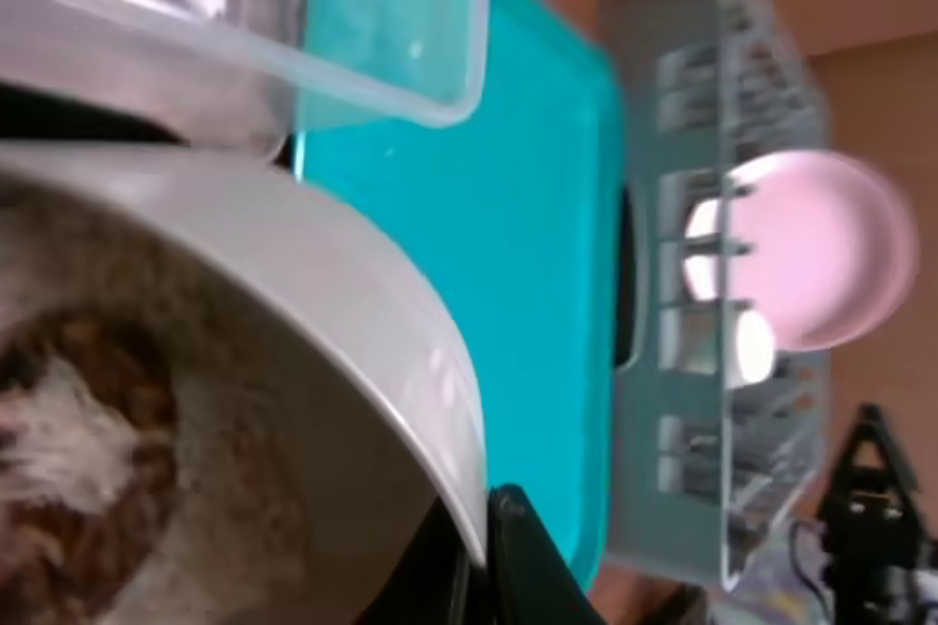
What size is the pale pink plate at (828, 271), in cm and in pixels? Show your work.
Physical span ≈ 17.9 cm
Edge pixels: (823, 151), (823, 347)
Span in pixels = 347 − 151 = 196 px
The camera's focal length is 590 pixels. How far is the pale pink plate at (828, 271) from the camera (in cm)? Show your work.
Depth = focal length × physical span / span in pixels = 590 × 17.9 / 196 = 53.9 cm
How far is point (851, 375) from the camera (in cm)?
94.2
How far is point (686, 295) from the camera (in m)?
0.46
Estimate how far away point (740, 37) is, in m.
0.56
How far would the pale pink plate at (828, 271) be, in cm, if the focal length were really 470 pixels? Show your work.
Depth = focal length × physical span / span in pixels = 470 × 17.9 / 196 = 42.9 cm
